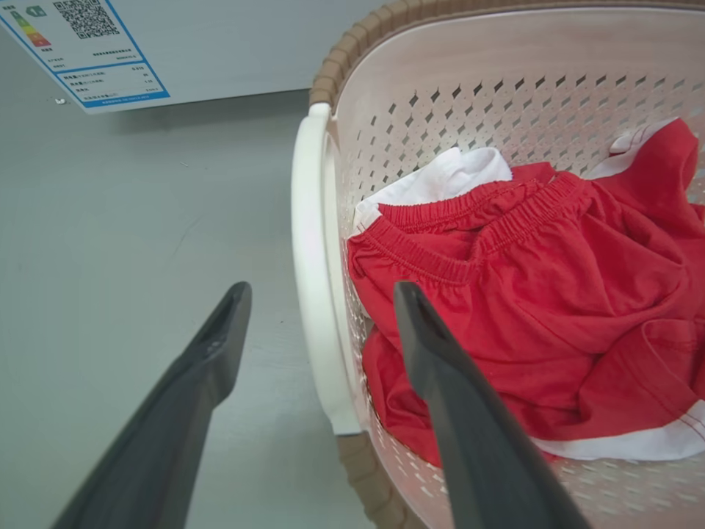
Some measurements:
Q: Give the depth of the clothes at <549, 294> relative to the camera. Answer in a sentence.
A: The distance between the lens and the clothes at <549, 294> is 21.5 centimetres.
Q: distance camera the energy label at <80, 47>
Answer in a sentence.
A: The camera is separated from the energy label at <80, 47> by 22.0 centimetres.
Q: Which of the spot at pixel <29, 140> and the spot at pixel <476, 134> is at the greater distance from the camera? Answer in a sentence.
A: Of the spot at pixel <29, 140> and the spot at pixel <476, 134>, the camera is farther from the spot at pixel <29, 140>.
